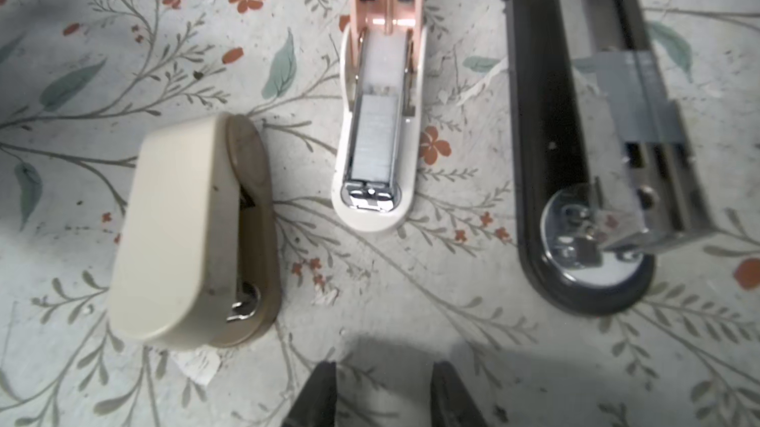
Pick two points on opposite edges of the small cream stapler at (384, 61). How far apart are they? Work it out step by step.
True size ≈ 2.6 cm
Edge pixels: (341, 60), (423, 63)
Apparent size = √((423 − 341)² + (63 − 60)²) = 82 px
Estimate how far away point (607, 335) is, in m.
0.099
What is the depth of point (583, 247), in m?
0.097
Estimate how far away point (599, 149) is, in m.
0.085
